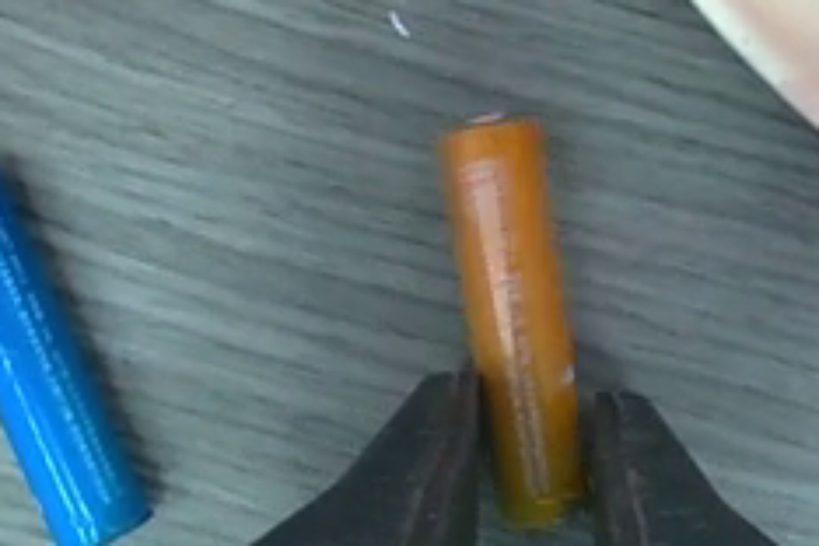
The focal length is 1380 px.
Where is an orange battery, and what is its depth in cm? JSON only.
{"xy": [491, 162], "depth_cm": 14.1}
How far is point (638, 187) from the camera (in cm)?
15.0
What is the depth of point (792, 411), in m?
0.15
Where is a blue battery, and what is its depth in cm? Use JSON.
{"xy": [8, 313], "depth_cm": 14.1}
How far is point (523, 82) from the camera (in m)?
0.15
